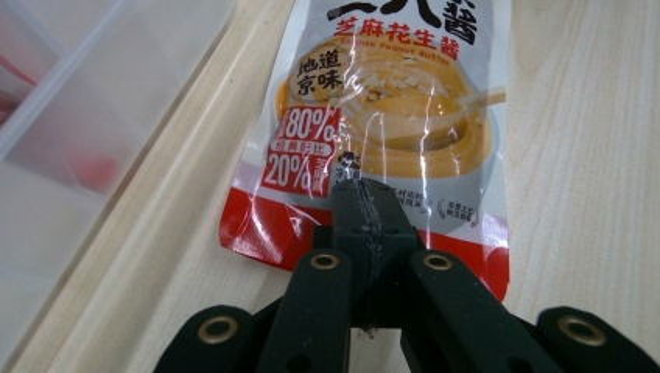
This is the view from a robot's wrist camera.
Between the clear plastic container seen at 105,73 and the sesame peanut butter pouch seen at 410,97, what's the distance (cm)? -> I get 8.9 cm.
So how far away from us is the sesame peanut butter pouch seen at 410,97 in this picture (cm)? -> It's roughly 11.2 cm from the lens.
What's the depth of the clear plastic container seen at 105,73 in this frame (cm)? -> 8.8 cm, roughly.
